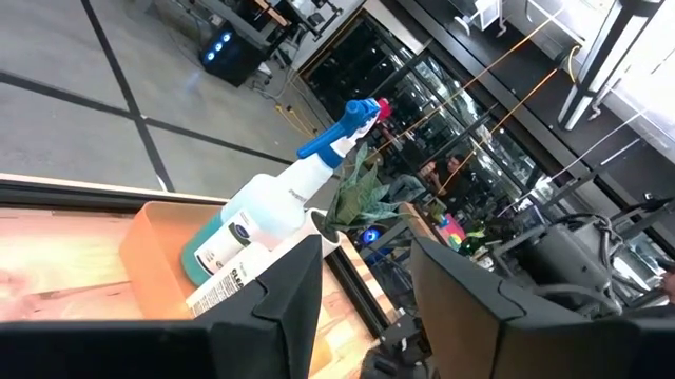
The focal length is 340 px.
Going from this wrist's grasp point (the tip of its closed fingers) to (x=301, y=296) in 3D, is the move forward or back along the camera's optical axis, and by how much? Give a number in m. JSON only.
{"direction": "back", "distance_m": 0.038}

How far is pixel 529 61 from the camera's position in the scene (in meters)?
4.05

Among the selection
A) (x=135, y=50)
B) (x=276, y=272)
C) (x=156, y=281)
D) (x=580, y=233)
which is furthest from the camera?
(x=135, y=50)

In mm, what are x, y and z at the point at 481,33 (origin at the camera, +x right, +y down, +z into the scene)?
(1792, -2021, 4284)

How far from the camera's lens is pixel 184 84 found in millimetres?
2839

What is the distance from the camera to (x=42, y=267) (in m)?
0.32

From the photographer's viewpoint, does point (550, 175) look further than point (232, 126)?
Yes

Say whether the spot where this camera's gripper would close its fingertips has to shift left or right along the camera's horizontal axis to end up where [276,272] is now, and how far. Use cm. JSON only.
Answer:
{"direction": "left", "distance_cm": 2.4}

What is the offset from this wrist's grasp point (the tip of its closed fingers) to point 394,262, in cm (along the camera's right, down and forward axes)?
(46.4, 58.1, 282.1)

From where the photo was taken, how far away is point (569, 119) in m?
3.26

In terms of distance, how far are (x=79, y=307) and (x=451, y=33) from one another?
4.95 m

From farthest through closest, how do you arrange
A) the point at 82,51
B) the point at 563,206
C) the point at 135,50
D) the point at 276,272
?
the point at 563,206, the point at 135,50, the point at 82,51, the point at 276,272

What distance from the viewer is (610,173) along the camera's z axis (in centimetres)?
368.6

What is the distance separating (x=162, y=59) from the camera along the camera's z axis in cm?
284.1

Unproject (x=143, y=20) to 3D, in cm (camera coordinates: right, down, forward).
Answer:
(-177.4, -156.5, 306.4)

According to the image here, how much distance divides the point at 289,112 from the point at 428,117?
1854 mm

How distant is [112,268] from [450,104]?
4473mm

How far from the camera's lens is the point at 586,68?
235.8cm

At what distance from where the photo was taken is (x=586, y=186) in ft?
12.32

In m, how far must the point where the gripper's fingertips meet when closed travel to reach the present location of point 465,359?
0.04

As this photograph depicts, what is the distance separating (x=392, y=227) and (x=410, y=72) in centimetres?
320.2

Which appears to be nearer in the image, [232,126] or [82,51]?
[82,51]

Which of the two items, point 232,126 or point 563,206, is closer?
point 232,126

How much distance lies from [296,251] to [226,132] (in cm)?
297.2

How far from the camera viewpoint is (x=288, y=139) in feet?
13.03

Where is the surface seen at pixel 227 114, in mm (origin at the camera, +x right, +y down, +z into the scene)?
(-1030, -721, 3126)

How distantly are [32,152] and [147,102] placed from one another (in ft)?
3.19
